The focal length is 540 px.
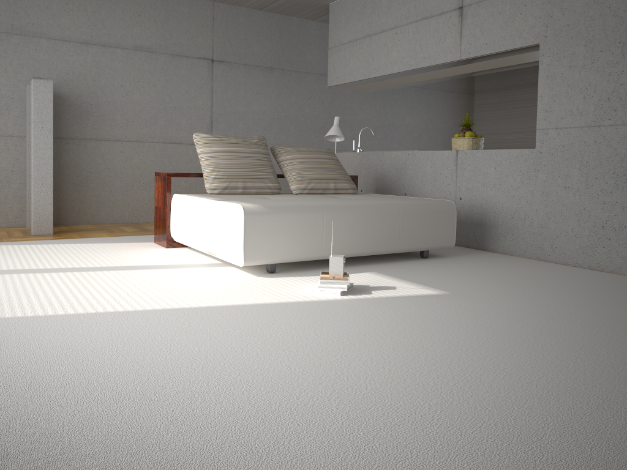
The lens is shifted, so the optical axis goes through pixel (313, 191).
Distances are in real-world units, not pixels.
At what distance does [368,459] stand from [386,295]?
1944mm

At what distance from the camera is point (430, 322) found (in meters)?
2.83

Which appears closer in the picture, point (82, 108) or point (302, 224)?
point (302, 224)

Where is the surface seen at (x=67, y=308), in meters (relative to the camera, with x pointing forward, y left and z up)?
(2.93, 1.34, -0.63)

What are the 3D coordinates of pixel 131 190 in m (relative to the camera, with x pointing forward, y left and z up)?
(7.27, 2.44, 0.01)

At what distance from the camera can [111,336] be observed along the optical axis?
247 cm

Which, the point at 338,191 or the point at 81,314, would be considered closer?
the point at 81,314

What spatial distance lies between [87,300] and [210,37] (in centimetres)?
545

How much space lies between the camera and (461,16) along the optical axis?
18.6 ft

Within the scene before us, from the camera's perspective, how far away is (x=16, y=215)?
21.5 ft

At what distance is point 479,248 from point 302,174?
76.4 inches

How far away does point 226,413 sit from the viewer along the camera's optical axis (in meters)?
1.74

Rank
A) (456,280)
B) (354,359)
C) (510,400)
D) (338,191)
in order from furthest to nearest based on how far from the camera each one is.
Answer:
(338,191), (456,280), (354,359), (510,400)

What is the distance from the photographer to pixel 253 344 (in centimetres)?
241

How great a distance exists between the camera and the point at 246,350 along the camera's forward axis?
2325 mm

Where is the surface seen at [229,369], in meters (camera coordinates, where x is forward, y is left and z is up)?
(2.10, 0.33, -0.69)

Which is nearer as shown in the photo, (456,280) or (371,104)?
(456,280)

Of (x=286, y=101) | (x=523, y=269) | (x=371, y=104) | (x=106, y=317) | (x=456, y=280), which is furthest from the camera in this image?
(x=371, y=104)

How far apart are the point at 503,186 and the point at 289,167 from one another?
211cm

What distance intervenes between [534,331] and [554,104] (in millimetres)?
2738

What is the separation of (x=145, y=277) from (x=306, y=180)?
2.12m

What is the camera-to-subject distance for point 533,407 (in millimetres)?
1825

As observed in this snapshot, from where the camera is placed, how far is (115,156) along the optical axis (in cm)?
714
